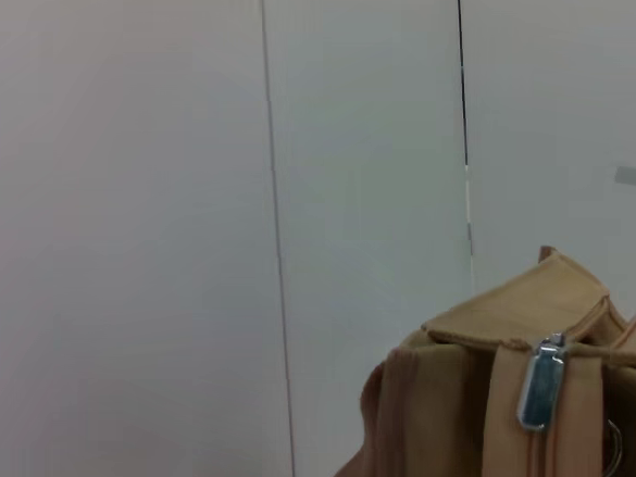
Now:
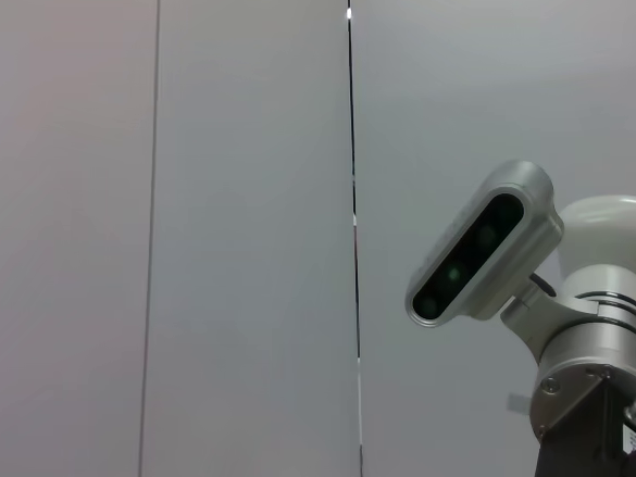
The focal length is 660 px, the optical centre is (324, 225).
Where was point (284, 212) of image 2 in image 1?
out of view
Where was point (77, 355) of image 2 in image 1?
[219, 129]
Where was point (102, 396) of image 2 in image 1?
[244, 165]
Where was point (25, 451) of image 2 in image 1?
[190, 206]
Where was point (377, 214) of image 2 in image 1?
out of view
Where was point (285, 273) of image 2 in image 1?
[393, 59]
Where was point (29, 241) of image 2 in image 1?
[166, 25]
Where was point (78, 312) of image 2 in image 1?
[215, 91]
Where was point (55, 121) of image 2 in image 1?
out of view
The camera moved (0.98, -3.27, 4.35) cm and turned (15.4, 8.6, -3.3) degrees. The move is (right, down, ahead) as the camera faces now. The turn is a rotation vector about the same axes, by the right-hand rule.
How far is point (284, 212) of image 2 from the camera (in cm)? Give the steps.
Match in image 1: out of view, so can't triangulate
Depth ≈ 72.6 cm
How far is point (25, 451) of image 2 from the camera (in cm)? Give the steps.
Match in image 1: (190, 206)
Lens distortion: small
With the camera's turn undone = (190, 206) rotated by (-15.4, -8.6, 3.3) degrees = (73, 379)
Disparity in y = 379 - 451 = -72 px
Pixels from centre = 379 - 225 = 154 px
Depth = (focal length * move down - pixels from centre * move ahead) / disparity = (660 * (-3.27) - 154 * 4.35) / (-72) = (-2158.2 - 669.9) / (-72) = -2828.1 / (-72) = 39.3 cm
